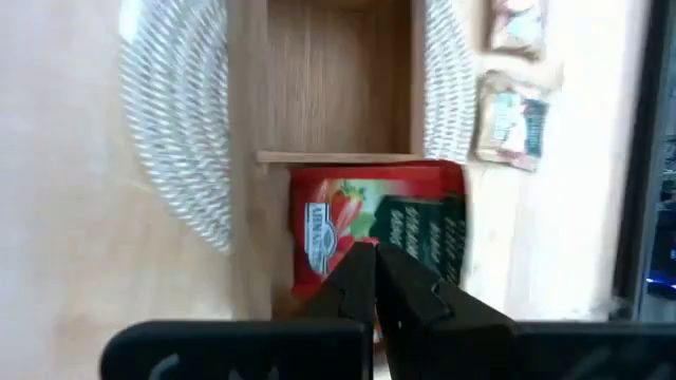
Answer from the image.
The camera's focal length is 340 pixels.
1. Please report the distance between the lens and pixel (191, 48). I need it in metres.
0.163 metres
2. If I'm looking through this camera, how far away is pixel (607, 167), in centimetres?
32.4 centimetres
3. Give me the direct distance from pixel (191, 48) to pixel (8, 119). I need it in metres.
0.079 metres
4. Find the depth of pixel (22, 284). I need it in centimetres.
14.3 centimetres
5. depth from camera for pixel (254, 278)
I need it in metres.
0.185 metres
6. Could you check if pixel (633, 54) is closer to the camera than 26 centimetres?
no
